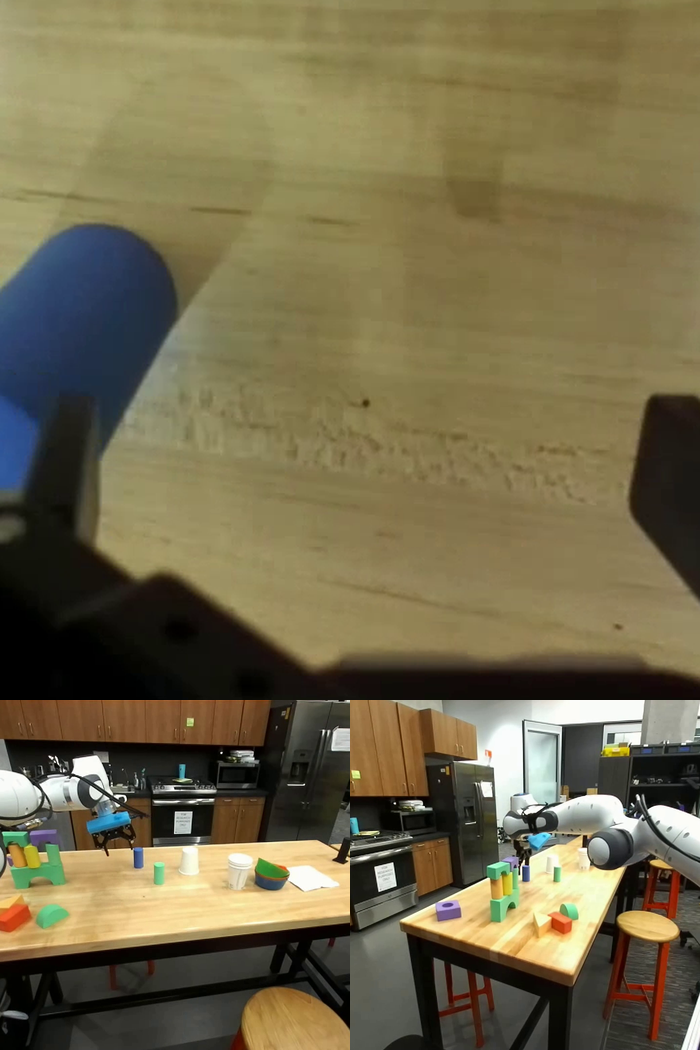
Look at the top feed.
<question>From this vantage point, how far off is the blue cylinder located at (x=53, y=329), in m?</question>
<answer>About 0.178 m</answer>
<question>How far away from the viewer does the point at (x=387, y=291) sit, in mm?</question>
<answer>About 223 mm</answer>
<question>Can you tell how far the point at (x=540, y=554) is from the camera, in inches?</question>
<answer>About 9.8 in</answer>
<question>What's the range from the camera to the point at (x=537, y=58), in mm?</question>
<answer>About 199 mm</answer>
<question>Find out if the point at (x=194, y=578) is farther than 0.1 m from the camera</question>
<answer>Yes</answer>
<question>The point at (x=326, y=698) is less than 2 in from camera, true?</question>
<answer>No</answer>
